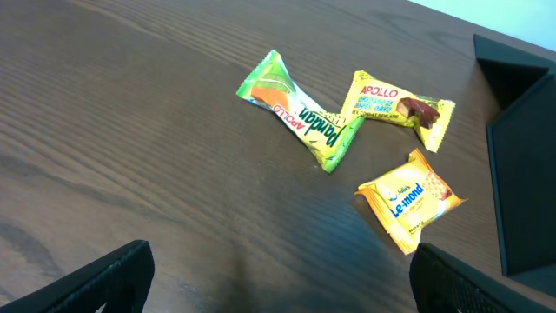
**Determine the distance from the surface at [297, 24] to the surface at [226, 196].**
11.1 inches

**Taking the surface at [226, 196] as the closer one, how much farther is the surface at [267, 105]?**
1.6 inches

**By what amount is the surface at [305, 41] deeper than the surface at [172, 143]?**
5.1 inches

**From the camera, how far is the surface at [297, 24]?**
15.5 inches

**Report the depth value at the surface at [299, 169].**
9.8 inches

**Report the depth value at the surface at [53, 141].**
8.9 inches

